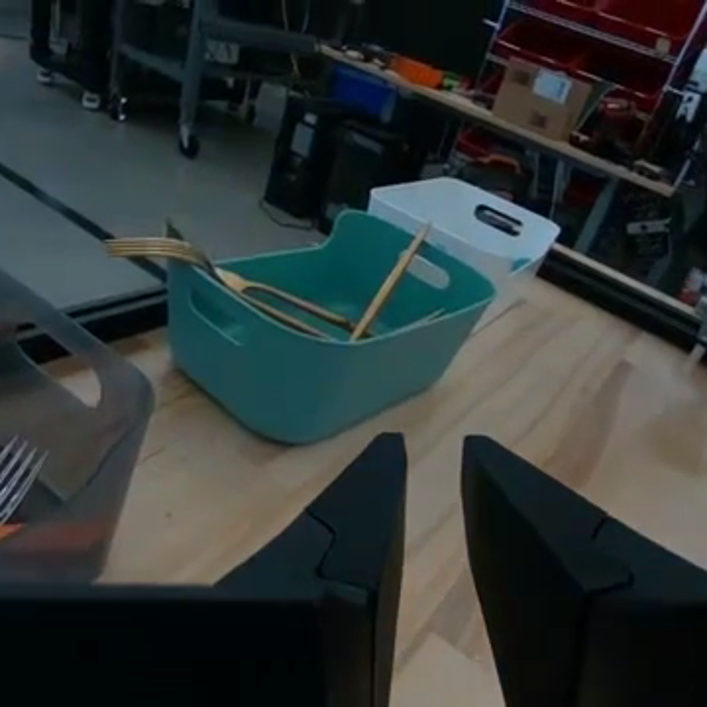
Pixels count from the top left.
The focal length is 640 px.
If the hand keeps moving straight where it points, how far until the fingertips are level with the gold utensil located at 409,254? 37.8 centimetres
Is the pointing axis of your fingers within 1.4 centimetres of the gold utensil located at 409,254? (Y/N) N
